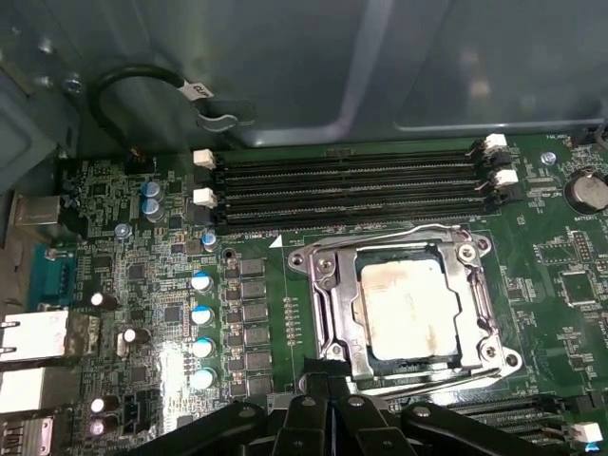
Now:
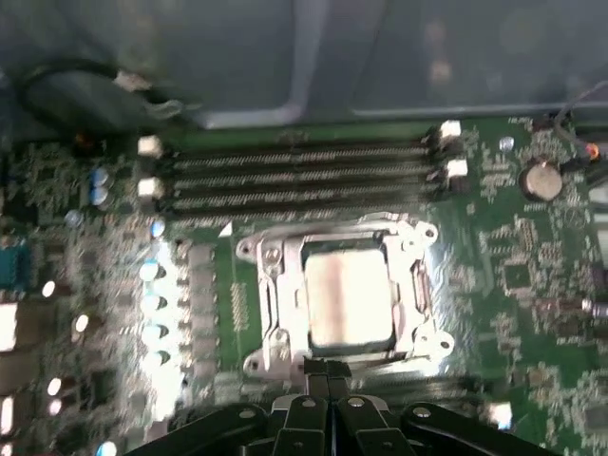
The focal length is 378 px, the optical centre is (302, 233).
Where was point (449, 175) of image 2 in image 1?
[500, 182]
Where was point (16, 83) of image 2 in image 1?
[91, 88]
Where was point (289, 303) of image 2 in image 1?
[345, 315]
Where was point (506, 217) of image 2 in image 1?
[558, 228]
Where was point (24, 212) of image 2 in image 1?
[75, 223]
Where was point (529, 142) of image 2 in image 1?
[570, 156]
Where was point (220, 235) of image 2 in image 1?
[271, 247]
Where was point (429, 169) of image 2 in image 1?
[476, 181]
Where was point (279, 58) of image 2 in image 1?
[337, 67]
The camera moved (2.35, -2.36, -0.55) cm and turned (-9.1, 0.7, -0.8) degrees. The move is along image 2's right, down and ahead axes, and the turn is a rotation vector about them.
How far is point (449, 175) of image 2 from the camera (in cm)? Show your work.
Same point in image 1: (500, 182)
Lens distortion: small
Corrected for the turn = (500, 182) rotated by (9.1, -0.7, 0.8) degrees = (502, 122)
Disparity in x = 502 - 449 = 53 px
Pixels from centre = 502 - 302 = 200 px
Depth = (focal length * move right - pixels from centre * move ahead) / disparity = (378 * 2.35 - 200 * (-0.55)) / 53 = (888.3 - (-110)) / 53 = 998.3 / 53 = 18.8 cm
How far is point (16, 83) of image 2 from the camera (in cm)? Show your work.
Same point in image 1: (91, 88)
Lens distortion: small
Corrected for the turn = (91, 88) rotated by (9.1, -0.7, 0.8) degrees = (70, 9)
Disparity in y = 9 - 83 = -74 px
Pixels from centre = 9 - 233 = -224 px
Depth = (focal length * move down - pixels from centre * move ahead) / disparity = (378 * (-2.36) - (-224) * (-0.55)) / (-74) = (-892.08 - 123.2) / (-74) = -1015.28 / (-74) = 13.7 cm
